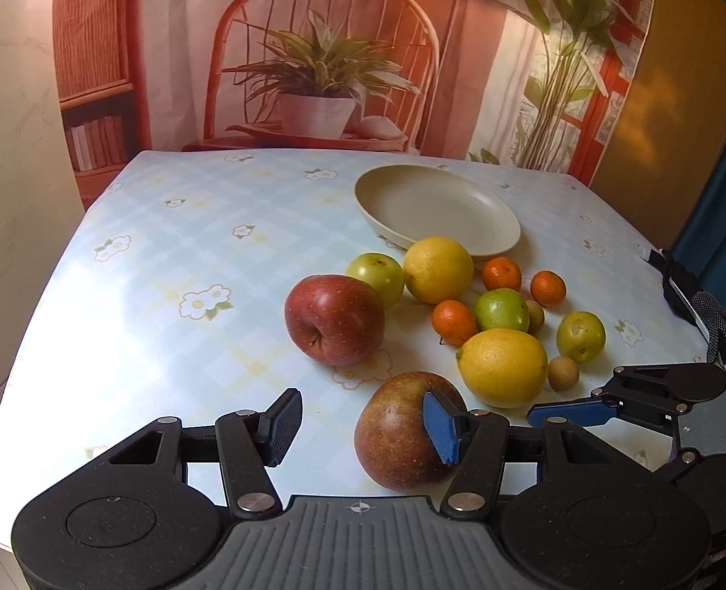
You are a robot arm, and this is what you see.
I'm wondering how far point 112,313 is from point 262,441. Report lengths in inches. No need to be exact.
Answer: 9 inches
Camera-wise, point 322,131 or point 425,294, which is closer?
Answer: point 425,294
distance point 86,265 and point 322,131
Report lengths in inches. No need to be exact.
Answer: 18 inches
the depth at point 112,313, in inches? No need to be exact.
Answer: 9 inches
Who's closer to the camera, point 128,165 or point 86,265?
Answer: point 86,265
